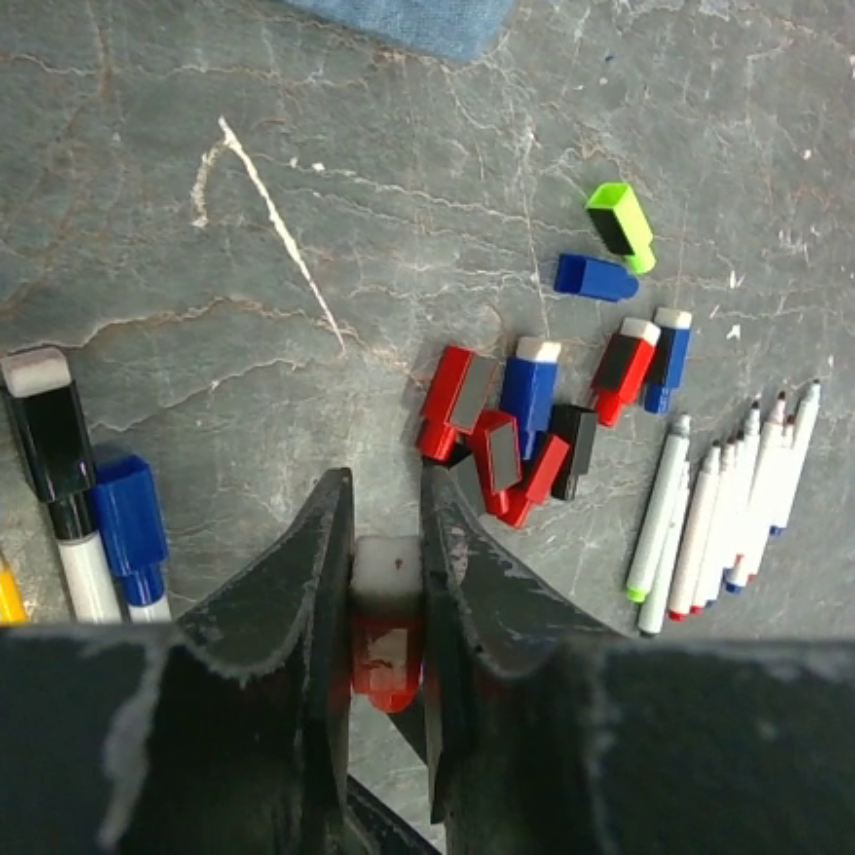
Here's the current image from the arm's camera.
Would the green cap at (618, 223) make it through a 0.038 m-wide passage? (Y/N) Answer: Y
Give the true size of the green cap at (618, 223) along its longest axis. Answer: It comes to about 0.04 m.
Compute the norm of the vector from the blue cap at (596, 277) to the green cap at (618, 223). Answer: Looks like 0.02 m.
